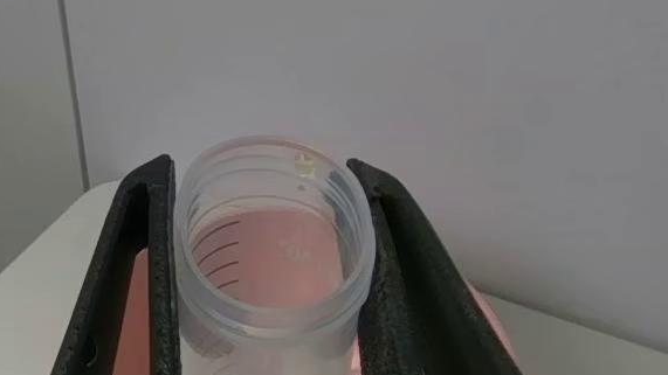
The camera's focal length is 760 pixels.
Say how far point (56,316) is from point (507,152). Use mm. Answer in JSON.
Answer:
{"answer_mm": 225}
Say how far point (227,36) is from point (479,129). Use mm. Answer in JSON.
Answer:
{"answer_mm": 122}
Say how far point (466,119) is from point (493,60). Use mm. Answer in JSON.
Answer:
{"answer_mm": 31}
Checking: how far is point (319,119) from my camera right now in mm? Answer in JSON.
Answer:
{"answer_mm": 370}
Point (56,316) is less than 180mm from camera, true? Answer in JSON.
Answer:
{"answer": false}
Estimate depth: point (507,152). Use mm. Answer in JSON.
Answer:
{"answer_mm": 348}
